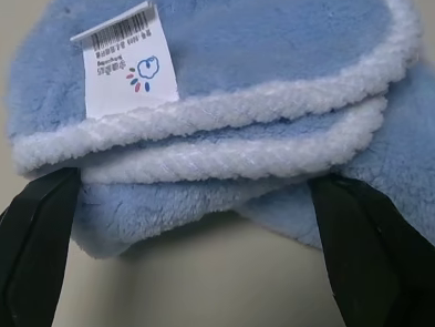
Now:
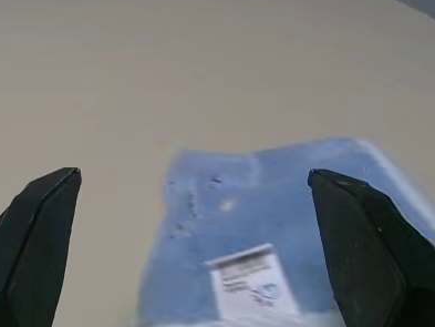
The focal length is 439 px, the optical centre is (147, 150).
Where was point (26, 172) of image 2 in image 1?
out of view
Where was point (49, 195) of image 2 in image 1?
on the gripper
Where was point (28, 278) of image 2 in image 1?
on the gripper
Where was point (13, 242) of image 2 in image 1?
on the gripper
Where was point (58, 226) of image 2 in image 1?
on the gripper
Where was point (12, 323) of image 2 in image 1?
on the gripper
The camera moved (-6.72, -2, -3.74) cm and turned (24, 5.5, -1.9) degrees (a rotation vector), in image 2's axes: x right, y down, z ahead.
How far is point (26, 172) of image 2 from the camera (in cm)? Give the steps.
Same point in image 1: out of view, so can't triangulate
Depth by eye ~ 30.0 cm
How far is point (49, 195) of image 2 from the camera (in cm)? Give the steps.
Same point in image 1: it moves with the camera, so can't triangulate
Depth by eye ~ 10.1 cm
